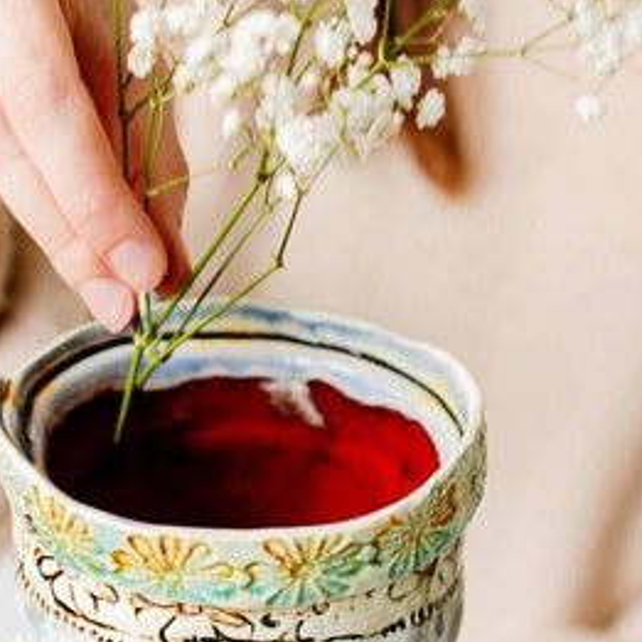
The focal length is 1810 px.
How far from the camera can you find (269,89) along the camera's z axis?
0.45 meters

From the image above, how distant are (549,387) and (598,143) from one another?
0.41 ft

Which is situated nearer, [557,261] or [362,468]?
[362,468]

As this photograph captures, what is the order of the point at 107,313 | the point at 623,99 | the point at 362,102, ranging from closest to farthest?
the point at 362,102 < the point at 107,313 < the point at 623,99

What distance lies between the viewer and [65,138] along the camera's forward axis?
0.53m

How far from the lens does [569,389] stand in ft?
3.06

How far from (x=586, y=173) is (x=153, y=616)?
491 millimetres

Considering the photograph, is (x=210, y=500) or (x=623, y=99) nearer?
(x=210, y=500)

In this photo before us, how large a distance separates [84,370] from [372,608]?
0.13 metres

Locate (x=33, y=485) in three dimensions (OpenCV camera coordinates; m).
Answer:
(-0.08, 0.04, 0.49)

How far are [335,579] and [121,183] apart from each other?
14 centimetres

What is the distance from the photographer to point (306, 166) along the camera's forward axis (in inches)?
17.5

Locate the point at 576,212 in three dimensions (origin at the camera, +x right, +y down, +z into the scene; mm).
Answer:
(128, -54, 915)

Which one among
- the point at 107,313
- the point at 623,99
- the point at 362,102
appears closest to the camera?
the point at 362,102

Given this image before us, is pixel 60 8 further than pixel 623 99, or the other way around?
pixel 623 99

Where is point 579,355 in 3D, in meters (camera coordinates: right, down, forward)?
(0.13, 0.02, 0.93)

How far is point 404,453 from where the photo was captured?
1.88 ft

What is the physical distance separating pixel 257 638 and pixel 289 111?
0.46ft

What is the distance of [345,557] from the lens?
0.48 meters

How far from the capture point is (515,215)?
919 mm

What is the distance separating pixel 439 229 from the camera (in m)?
0.91

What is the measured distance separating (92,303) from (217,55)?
4.1 inches

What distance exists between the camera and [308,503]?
0.59 meters
